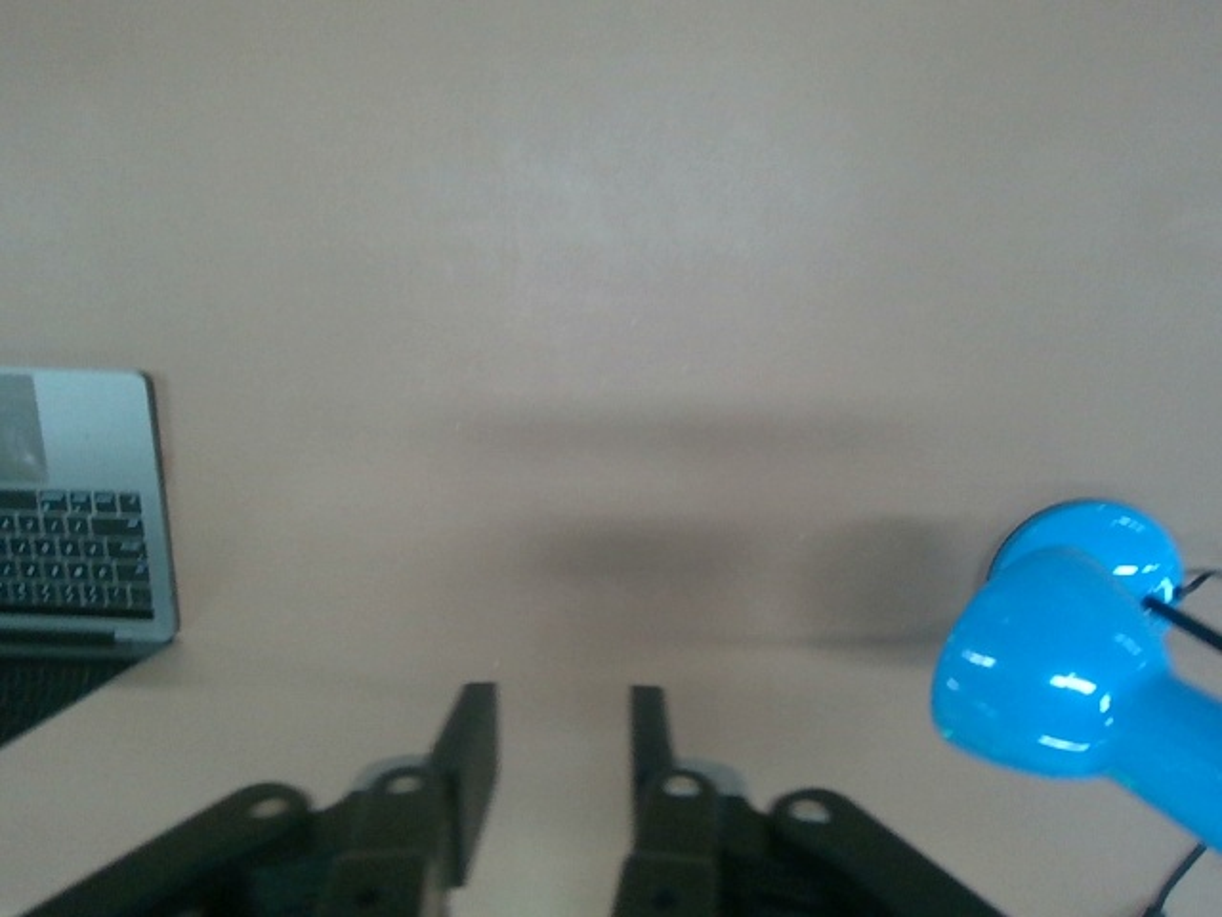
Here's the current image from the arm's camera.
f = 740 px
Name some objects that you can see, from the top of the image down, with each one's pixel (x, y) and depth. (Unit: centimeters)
1. silver laptop: [86, 553], 56.4 cm
2. blue desk lamp: [1058, 665], 32.1 cm

